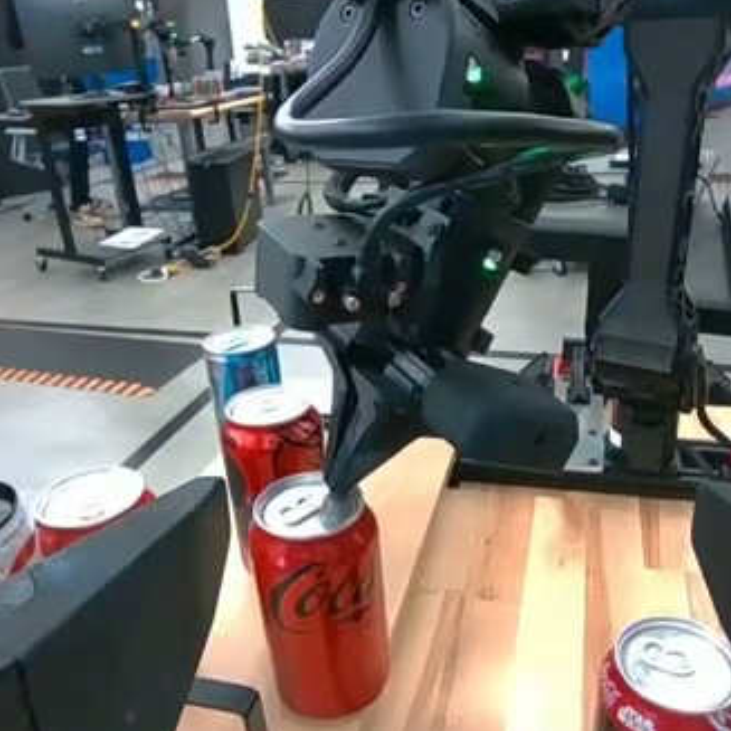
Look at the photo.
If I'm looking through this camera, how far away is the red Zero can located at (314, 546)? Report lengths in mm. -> 344 mm
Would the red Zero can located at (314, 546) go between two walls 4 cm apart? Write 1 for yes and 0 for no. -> 0
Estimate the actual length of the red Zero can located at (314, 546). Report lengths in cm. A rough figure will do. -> 13 cm
